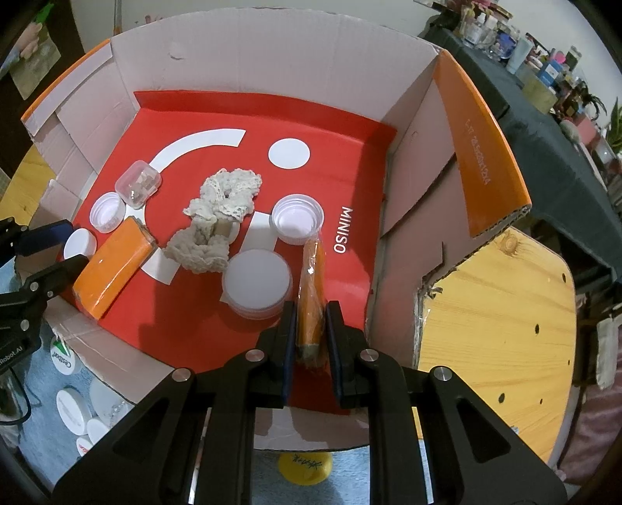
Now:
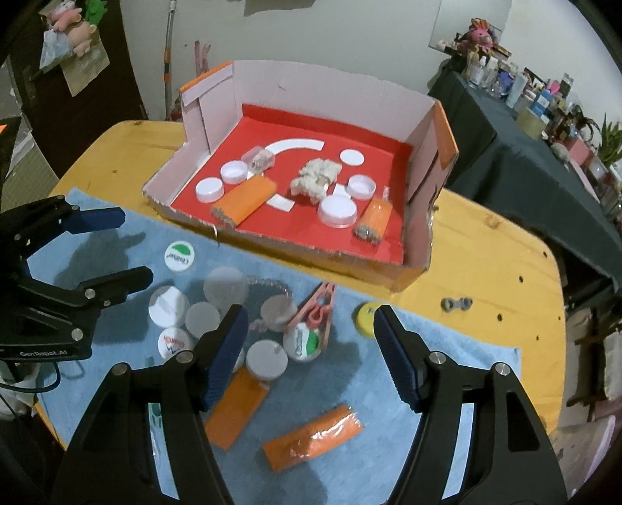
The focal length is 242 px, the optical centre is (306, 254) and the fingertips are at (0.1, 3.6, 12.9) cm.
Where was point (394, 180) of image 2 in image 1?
[361, 192]
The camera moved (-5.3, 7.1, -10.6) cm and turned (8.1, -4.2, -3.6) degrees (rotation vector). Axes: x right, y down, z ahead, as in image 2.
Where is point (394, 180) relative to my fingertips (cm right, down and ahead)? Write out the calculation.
Match in image 1: (361, 192)
Lens distortion: too large to triangulate
Depth: about 26.8 cm
Right of the camera: about 10.6 cm
Down from the camera: about -8.9 cm
Offset = (right, down, depth) - fingertips = (10.6, -8.9, 26.8) - (0.1, 3.6, 12.9) = (10.5, -12.5, 13.9) cm
Would the fingertips close on that exact spot? no
